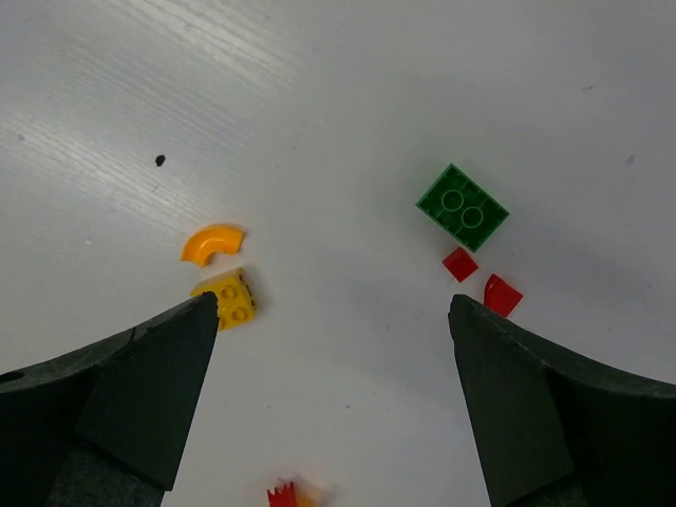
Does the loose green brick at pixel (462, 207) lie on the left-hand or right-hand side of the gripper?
Right

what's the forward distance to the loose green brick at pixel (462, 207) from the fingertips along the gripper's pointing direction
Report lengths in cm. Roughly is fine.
About 10 centimeters

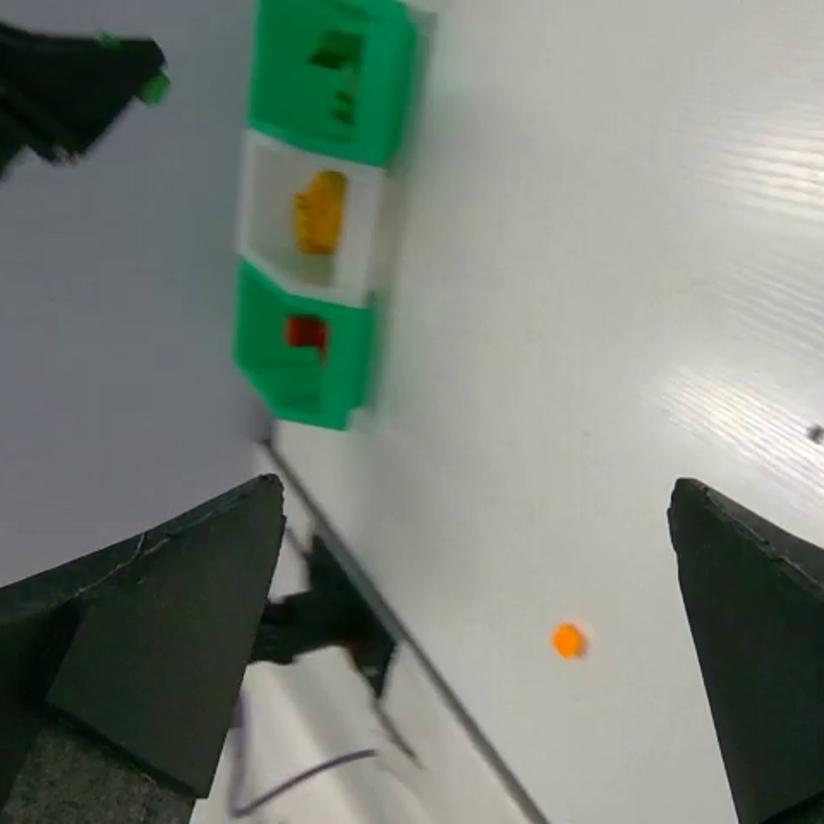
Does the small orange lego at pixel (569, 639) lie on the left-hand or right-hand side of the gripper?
Right

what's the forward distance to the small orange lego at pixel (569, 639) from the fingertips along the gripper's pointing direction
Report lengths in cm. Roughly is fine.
About 8 centimeters

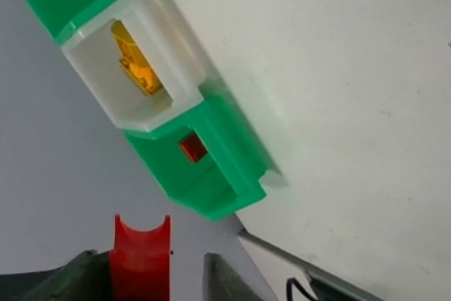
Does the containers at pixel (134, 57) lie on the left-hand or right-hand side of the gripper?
Left

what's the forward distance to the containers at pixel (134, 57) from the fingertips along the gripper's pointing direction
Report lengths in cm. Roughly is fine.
About 35 centimeters

